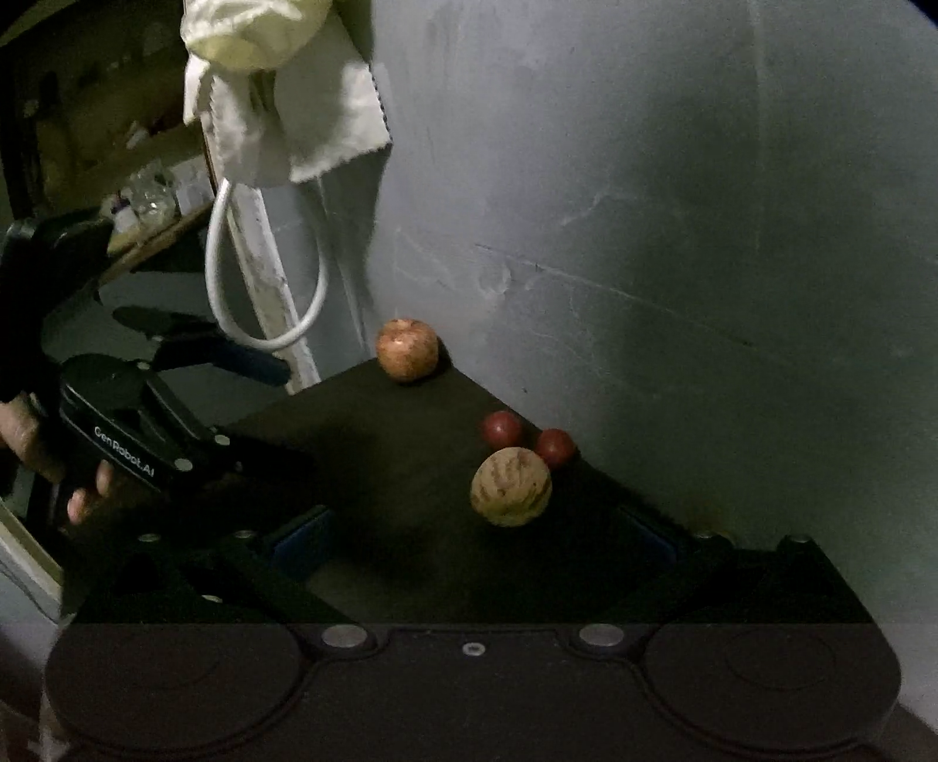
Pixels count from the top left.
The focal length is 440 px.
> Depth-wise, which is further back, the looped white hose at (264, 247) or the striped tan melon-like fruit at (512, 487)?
The looped white hose, it's more distant.
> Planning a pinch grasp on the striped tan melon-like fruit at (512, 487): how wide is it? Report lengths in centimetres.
Best guess: 5.1 centimetres.
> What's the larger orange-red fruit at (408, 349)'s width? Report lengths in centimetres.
I'd estimate 6.3 centimetres.
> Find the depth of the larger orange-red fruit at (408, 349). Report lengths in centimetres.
About 42.0 centimetres from the camera.
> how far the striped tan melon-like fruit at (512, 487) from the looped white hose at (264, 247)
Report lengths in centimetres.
Somewhere around 57.3 centimetres.
